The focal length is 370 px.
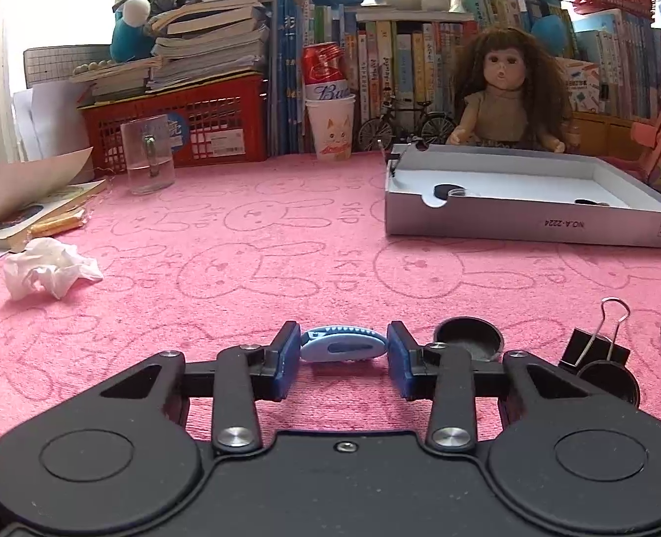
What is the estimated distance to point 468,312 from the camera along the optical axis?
0.194 m

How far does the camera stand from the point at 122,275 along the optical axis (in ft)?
0.830

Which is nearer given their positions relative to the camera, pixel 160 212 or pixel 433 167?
pixel 160 212

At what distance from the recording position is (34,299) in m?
0.220

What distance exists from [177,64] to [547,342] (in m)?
0.635

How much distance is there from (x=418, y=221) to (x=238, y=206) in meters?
0.194

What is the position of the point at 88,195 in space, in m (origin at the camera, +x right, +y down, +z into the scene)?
(-0.365, -0.102, 0.460)

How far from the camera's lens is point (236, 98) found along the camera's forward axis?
0.542m

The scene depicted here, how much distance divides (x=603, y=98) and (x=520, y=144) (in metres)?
0.251

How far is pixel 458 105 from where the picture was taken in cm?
51.4

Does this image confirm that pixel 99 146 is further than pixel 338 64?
Yes

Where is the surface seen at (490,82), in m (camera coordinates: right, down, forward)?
(0.233, -0.270, 0.452)

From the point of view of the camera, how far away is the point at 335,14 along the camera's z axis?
509 mm

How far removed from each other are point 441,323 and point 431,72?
1.760ft

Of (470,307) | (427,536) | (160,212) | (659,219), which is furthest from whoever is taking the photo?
(160,212)

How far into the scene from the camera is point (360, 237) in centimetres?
28.8

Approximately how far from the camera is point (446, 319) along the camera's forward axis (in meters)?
0.173

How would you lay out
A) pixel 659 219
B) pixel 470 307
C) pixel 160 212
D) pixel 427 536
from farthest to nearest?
pixel 160 212 → pixel 659 219 → pixel 470 307 → pixel 427 536

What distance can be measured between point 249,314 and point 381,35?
53.8cm

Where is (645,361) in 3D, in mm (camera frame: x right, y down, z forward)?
(165, 54, 136)

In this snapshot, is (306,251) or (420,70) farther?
(420,70)

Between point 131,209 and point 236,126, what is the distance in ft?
0.818

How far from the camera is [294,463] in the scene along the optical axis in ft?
0.186
